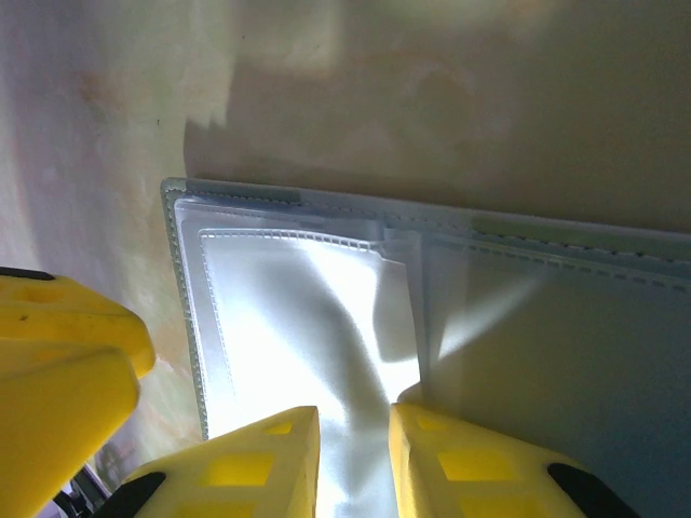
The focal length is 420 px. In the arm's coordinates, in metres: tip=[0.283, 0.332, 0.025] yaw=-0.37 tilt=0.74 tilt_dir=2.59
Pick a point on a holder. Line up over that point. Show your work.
Holder: pixel (605, 356)
Spot straight below the gripper: (374, 409)
Error right in the picture ≈ 0.042 m
Error up in the picture ≈ 0.028 m
Picture right, in the arm's axes = (cos(yaw), sin(yaw)) = (cos(-0.37), sin(-0.37)) = (0.932, -0.362)
Picture up, in the arm's axes = (-sin(yaw), cos(yaw)) = (0.362, 0.932)
Move = error right × picture right + error up × picture up = 0.042 × (0.932, -0.362) + 0.028 × (0.362, 0.932) = (0.049, 0.011) m
Goal = tip + move = (0.283, 0.332) + (0.049, 0.011) = (0.332, 0.343) m
Length of the move = √(0.049² + 0.011²) = 0.050 m
Already lined up (within 0.02 m)? 0.050 ≥ 0.02, so no
